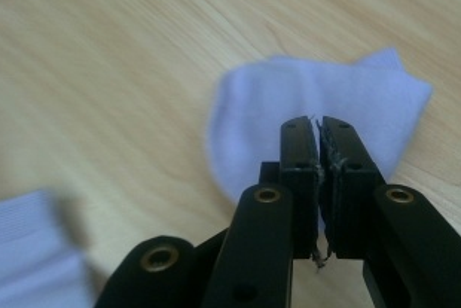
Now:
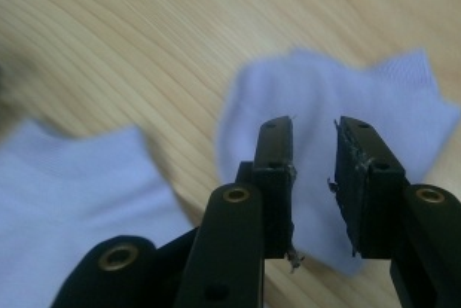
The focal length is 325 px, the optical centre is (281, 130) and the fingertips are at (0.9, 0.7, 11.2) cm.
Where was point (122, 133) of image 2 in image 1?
[26, 199]
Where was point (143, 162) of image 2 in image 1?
[47, 231]
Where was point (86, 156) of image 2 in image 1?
out of view
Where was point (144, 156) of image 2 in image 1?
[48, 225]
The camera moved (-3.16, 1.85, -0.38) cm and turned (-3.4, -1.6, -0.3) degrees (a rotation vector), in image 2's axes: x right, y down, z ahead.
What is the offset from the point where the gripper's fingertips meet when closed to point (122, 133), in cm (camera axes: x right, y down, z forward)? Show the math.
In image 1: (26, 199)
Lens distortion: small
With the camera's turn undone = (26, 199) rotated by (3.4, 1.6, 0.3) degrees = (43, 177)
Disparity in x = 43 - 122 = -79 px
Pixels from centre = 43 - 281 = -238 px
Depth = (focal length * move right - pixels from centre * move ahead) / disparity = (325 * (-3.16) - (-238) * (-0.38)) / (-79) = (-1027 - 90.44) / (-79) = -1117.44 / (-79) = 14.1 cm
Right of the camera = (x - centre x) * depth / focal length = (122 - 281) * 14.1 / 325 = -6.9 cm
Down from the camera = (y - centre y) * depth / focal length = (133 - 130) * 14.1 / 325 = 0.1 cm
From the fingertips = (right, down, depth) - fingertips = (-6.9, 0.1, 14.1) - (0.9, 0.7, 11.2) = (-7.8, -0.6, 2.9) cm
Is that point where the fingertips would close? no
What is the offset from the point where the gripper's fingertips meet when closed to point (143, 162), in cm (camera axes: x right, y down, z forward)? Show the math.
In image 1: (47, 231)
Lens distortion: small
With the camera's turn undone = (47, 231) rotated by (3.4, 1.6, 0.3) degrees = (64, 207)
Disparity in x = 64 - 143 = -79 px
Pixels from centre = 64 - 281 = -217 px
Depth = (focal length * move right - pixels from centre * move ahead) / disparity = (325 * (-3.16) - (-217) * (-0.38)) / (-79) = (-1027 - 82.46) / (-79) = -1109.46 / (-79) = 14.0 cm
Right of the camera = (x - centre x) * depth / focal length = (143 - 281) * 14.0 / 325 = -5.9 cm
Down from the camera = (y - centre y) * depth / focal length = (162 - 130) * 14.0 / 325 = 1.4 cm
From the fingertips = (right, down, depth) - fingertips = (-5.9, 1.4, 14.0) - (0.9, 0.7, 11.2) = (-6.8, 0.7, 2.8) cm
Is that point where the fingertips would close? no
